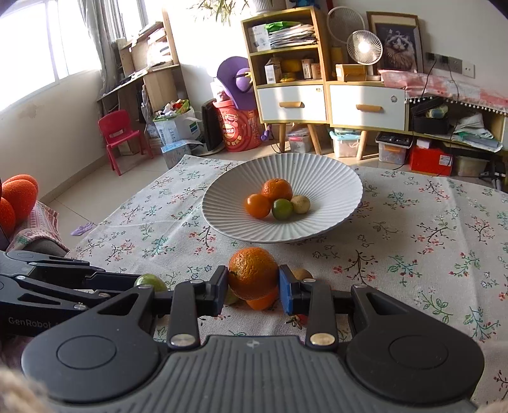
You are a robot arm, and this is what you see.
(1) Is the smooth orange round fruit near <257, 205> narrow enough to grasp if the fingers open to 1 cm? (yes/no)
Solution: no
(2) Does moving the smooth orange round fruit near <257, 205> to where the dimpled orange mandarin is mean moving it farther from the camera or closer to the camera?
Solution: closer
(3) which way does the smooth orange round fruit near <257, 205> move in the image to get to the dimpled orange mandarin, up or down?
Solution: down
